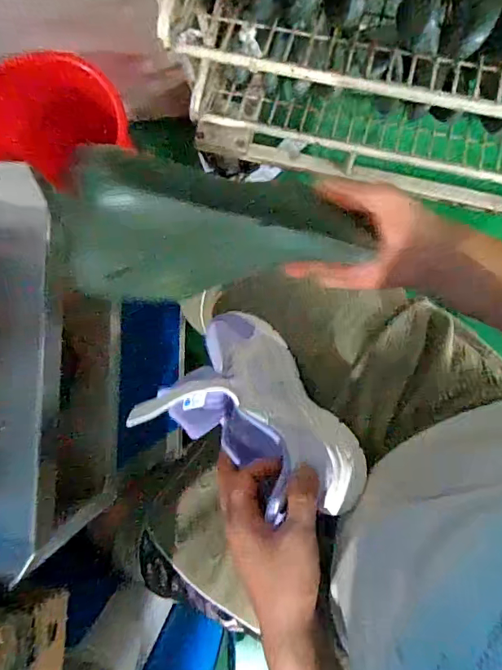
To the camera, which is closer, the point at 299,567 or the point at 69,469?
the point at 299,567

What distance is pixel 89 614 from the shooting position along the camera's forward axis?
0.471m

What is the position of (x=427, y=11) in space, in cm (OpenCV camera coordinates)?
(23.1, -42.4, 60.6)

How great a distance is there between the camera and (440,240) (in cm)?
38.5

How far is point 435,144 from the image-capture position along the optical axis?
0.855 m

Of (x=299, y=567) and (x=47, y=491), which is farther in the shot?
(x=47, y=491)

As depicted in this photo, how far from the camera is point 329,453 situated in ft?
1.435

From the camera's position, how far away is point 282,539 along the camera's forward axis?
371mm

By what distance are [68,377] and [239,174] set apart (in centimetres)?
84.8

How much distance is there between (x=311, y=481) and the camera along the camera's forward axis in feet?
1.295

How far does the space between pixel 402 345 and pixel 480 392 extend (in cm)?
8.8

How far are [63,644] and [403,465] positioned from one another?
372mm

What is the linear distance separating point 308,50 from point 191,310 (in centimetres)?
41.3

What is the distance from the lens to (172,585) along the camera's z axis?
1.893ft

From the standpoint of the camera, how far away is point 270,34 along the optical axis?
2.155 ft

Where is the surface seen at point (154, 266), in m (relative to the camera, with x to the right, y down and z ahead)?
(-0.133, -0.093, 0.622)

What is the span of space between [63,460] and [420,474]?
349 mm

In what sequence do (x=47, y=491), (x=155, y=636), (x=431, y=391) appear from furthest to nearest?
(x=155, y=636) → (x=431, y=391) → (x=47, y=491)

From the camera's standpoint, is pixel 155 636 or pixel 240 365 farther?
pixel 155 636

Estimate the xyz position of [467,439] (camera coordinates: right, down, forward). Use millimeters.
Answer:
(204, 99, 440)

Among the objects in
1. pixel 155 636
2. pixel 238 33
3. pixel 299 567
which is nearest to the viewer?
pixel 299 567

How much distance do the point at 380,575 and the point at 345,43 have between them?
67.0cm

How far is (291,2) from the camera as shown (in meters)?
0.629
